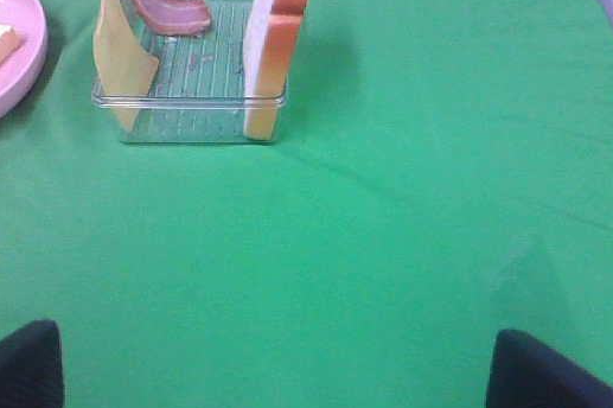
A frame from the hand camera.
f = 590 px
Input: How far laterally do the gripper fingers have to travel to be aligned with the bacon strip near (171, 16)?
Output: 85 mm to the left
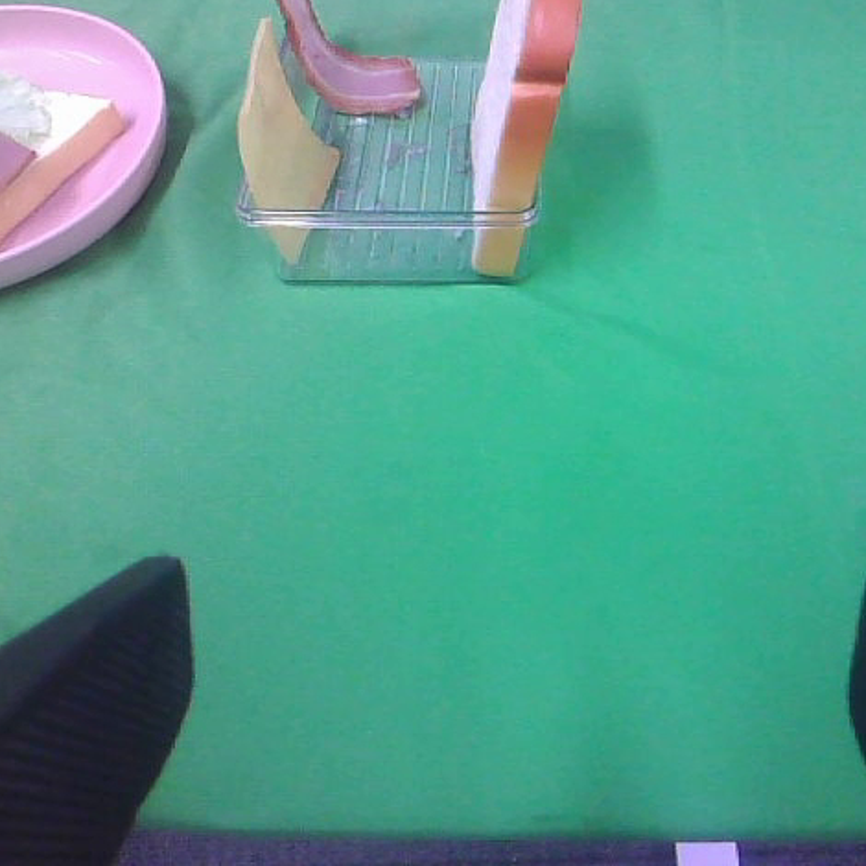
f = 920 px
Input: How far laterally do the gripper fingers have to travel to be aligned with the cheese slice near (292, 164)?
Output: 106 mm to the left
